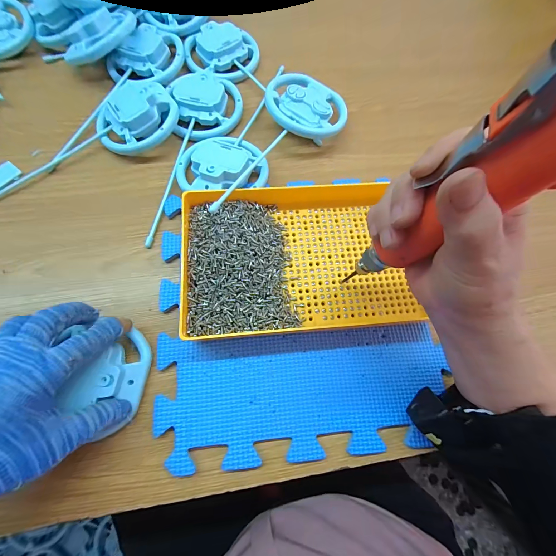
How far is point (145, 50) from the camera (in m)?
0.354
